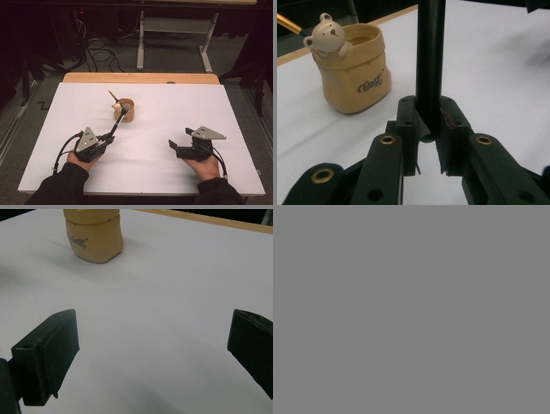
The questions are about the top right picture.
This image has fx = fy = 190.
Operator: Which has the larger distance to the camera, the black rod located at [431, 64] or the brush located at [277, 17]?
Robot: The brush, it's more distant.
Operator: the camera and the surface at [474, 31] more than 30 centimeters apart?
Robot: Yes
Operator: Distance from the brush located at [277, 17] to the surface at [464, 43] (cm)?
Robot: It's about 27.7 centimeters.
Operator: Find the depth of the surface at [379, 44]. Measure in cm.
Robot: Looks like 19.5 centimeters.
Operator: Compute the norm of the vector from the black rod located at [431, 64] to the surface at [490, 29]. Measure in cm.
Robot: That's roughly 35.3 centimeters.
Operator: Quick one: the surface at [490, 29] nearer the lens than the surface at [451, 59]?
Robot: No
